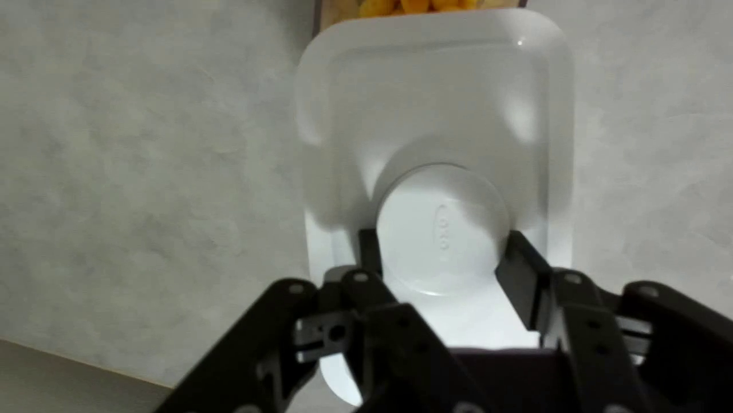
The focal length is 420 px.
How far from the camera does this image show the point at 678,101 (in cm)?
35.5

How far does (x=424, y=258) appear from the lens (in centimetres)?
17.2

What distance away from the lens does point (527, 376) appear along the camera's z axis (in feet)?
0.291

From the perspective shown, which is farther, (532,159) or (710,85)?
(710,85)

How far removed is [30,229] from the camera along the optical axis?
1.633ft

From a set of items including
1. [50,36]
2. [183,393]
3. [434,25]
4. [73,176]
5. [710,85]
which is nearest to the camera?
[183,393]

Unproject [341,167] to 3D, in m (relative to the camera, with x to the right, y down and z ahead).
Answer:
(-0.011, -0.017, 0.176)

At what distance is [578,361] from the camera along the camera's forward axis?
83 millimetres

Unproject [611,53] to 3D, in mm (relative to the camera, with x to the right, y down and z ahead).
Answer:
(201, -128, 347)

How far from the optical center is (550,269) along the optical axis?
0.434 feet

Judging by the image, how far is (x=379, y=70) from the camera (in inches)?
6.60

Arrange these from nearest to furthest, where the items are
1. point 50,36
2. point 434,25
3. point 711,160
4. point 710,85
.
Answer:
1. point 434,25
2. point 710,85
3. point 711,160
4. point 50,36

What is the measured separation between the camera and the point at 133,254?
493mm

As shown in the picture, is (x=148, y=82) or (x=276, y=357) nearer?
(x=276, y=357)

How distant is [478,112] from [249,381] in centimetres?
13.6

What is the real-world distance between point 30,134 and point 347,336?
0.494 metres

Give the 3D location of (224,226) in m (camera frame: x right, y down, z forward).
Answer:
(-0.157, 0.020, 0.461)

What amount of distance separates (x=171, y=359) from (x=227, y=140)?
0.320 meters

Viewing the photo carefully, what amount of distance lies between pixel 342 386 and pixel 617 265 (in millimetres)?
350

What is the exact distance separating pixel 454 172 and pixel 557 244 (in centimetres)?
6.0

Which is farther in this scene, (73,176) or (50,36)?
(73,176)

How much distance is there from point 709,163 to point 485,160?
317mm

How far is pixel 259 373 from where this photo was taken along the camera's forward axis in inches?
3.43
